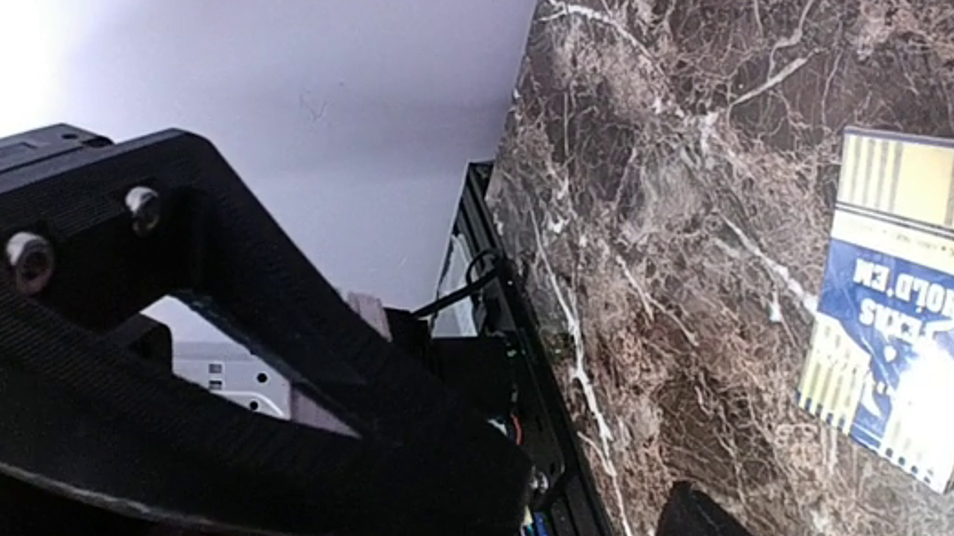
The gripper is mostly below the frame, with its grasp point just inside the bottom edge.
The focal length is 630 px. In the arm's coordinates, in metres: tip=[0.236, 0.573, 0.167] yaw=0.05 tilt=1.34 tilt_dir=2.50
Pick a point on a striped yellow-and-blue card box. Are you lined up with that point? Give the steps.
Striped yellow-and-blue card box: pixel (929, 302)
Spot straight below the gripper: (447, 529)
Error right in the image ~ 0.008 m
Error up in the image ~ 0.035 m
Image right, in the arm's axes = (cos(yaw), sin(yaw)) = (cos(0.05), sin(0.05)) = (0.999, 0.050)
Image up, in the arm's axes = (-sin(yaw), cos(yaw)) = (-0.050, 0.999)
Move = error right * image right + error up * image up = 0.008 * (0.999, 0.050) + 0.035 * (-0.050, 0.999) = (0.006, 0.035) m
Target = tip + move = (0.236, 0.573) + (0.006, 0.035) = (0.242, 0.608) m
Length of the move = sqrt(0.006**2 + 0.035**2) = 0.036 m
Lined up (within 0.02 m)? 0.036 >= 0.02, so no
